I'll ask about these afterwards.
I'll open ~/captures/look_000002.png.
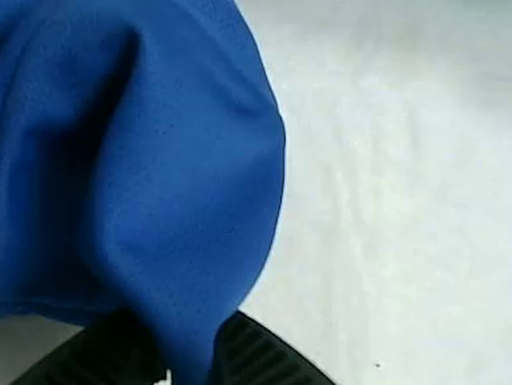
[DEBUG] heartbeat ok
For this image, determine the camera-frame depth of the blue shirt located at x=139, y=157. 109 millimetres
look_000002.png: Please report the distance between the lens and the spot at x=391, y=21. 184 millimetres
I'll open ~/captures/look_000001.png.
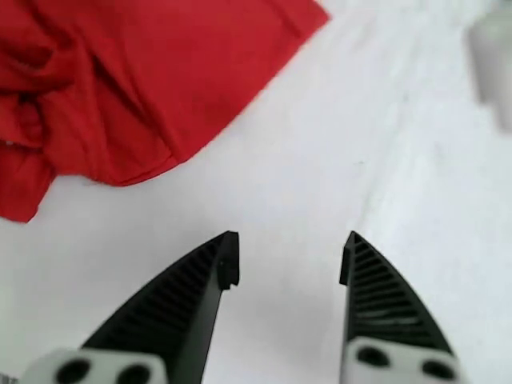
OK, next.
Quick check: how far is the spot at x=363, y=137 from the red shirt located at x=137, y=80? 113 millimetres
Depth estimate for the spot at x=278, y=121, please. 182 millimetres
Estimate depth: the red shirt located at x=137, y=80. 175 millimetres
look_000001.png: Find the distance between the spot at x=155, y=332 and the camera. 85 millimetres
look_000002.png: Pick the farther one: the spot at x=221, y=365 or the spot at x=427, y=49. the spot at x=427, y=49
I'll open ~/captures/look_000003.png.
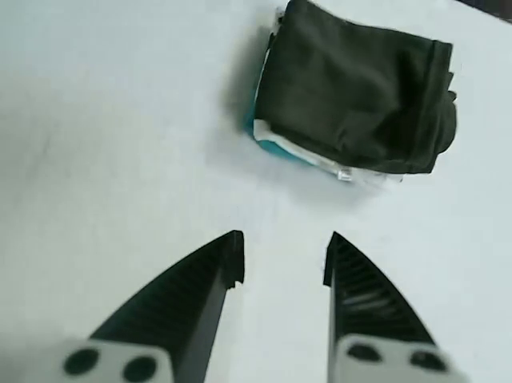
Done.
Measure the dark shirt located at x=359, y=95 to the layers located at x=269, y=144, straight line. 89 millimetres
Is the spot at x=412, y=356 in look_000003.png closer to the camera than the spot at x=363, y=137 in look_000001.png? yes
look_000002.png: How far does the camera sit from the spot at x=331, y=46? 179 millimetres
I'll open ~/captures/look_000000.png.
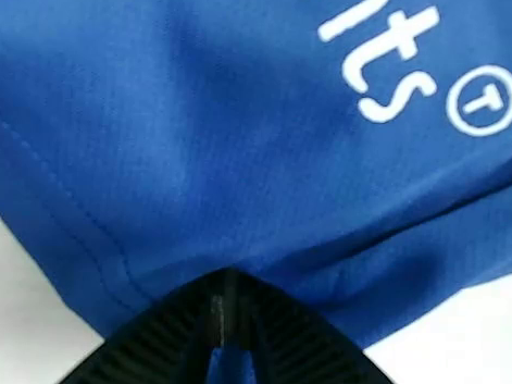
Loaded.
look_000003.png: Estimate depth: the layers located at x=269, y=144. 339 millimetres
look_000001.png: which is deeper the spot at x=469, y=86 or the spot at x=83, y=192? the spot at x=83, y=192
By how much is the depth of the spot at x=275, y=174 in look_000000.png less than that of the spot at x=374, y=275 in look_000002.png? 58 millimetres
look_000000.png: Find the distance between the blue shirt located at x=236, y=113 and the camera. 108 millimetres
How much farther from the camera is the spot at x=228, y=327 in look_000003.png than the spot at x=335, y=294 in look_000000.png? 189 millimetres
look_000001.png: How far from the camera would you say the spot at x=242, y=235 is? 200 millimetres
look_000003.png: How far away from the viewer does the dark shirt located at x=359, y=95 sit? 314 millimetres
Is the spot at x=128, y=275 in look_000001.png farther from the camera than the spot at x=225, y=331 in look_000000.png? yes
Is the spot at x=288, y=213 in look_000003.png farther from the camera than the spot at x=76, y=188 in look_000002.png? yes
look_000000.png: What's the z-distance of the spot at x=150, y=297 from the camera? 115 millimetres
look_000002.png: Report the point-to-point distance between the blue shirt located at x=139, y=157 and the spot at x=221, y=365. 41 millimetres
